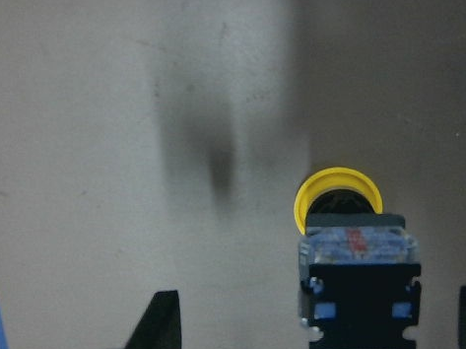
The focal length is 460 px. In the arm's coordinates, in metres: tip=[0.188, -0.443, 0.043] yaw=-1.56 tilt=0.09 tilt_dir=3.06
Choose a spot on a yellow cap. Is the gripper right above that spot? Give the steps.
Yellow cap: pixel (327, 179)
Going straight down, the gripper lands at: (315, 298)
Error right in the picture ≈ 0.008 m
Error up in the picture ≈ 0.029 m
Picture right, in the arm's axes = (cos(yaw), sin(yaw)) = (cos(-1.56), sin(-1.56)) = (0.011, -1.000)
Picture up, in the arm's axes = (-sin(yaw), cos(yaw)) = (1.000, 0.011)
Move = error right * picture right + error up * picture up = 0.008 * (0.011, -1.000) + 0.029 * (1.000, 0.011) = (0.029, -0.008) m
Goal = tip + move = (0.188, -0.443) + (0.029, -0.008) = (0.217, -0.451) m
Length of the move = sqrt(0.029^2 + (-0.008)^2) = 0.030 m
Lined up (within 0.02 m)? 0.030 >= 0.02, so no
